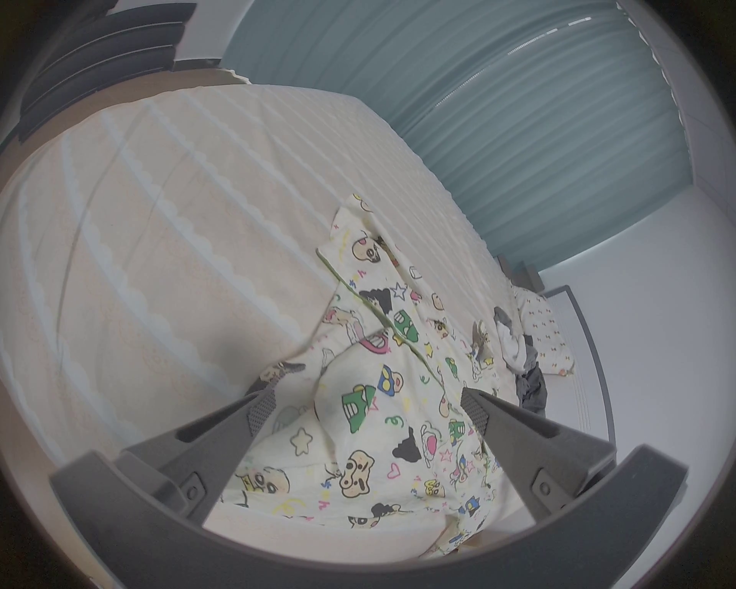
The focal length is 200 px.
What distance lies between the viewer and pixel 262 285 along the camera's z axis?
0.181m

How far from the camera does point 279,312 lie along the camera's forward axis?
183 millimetres

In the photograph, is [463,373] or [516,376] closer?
[463,373]

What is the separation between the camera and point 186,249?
0.139 meters

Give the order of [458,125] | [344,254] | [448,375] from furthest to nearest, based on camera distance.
[458,125] → [448,375] → [344,254]

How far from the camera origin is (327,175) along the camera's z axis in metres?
0.326

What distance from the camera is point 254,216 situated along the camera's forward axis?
203mm

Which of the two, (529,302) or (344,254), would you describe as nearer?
(344,254)

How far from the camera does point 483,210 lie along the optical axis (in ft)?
4.276

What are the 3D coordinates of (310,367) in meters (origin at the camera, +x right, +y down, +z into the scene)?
(-0.052, 0.069, 0.174)

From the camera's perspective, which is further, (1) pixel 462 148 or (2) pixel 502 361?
(1) pixel 462 148

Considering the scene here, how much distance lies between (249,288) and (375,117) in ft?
3.669

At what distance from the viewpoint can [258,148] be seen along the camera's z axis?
24.1cm

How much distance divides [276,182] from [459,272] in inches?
21.10

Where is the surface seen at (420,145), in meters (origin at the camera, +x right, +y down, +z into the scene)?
(0.358, -0.987, 1.110)

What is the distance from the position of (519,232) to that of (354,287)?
172.7 centimetres

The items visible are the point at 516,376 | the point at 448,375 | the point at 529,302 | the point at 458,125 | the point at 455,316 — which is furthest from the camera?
the point at 529,302

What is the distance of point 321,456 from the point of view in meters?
0.142

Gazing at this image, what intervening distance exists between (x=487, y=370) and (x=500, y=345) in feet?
0.830

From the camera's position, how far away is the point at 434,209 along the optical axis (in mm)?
663

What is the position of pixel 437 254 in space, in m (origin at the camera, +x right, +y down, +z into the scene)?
(0.187, -0.103, 0.501)

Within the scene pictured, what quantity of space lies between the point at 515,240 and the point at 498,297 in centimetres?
102.8

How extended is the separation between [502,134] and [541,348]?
1.361m
